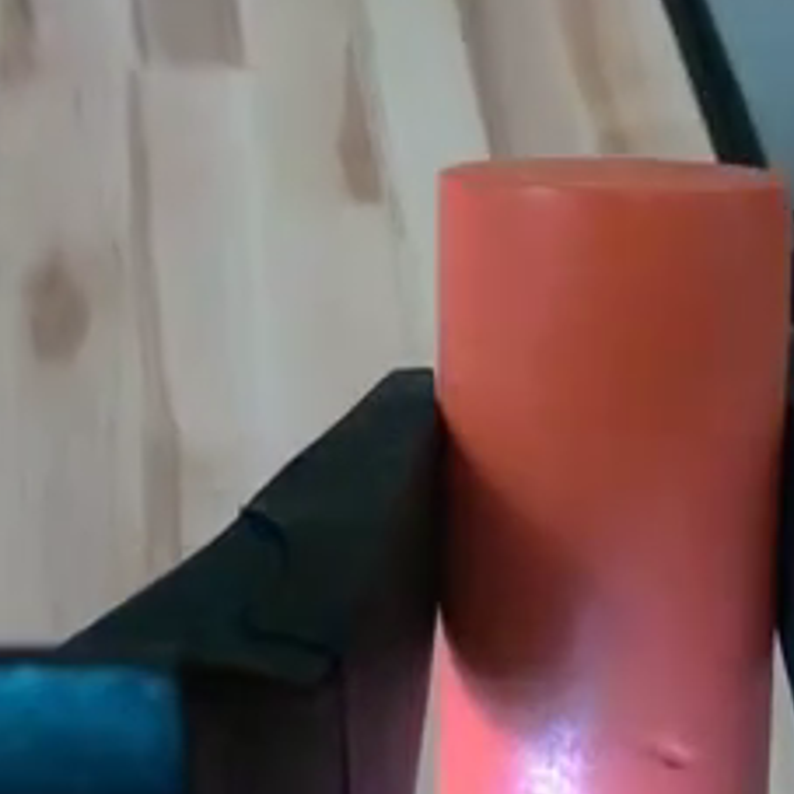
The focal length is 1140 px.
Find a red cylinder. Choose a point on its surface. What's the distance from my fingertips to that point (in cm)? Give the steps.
Where the fingertips would meet: at (603, 431), depth ≈ 11.0 cm
Red cylinder: at (610, 257), depth ≈ 8.3 cm
Forward = object depth - fingertip depth = 8.3 - 11.0 = -2.7 cm
Right of the fingertips ≈ -0.2 cm
Down from the fingertips ≈ -1.7 cm
Distance = sqrt(forward^2 + right^2 + down^2) = sqrt((-2.7)^2 + (-0.2)^2 + (-1.7)^2) = 3.2 cm
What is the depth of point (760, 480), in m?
0.091
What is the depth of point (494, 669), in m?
0.090
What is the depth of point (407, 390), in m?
0.099
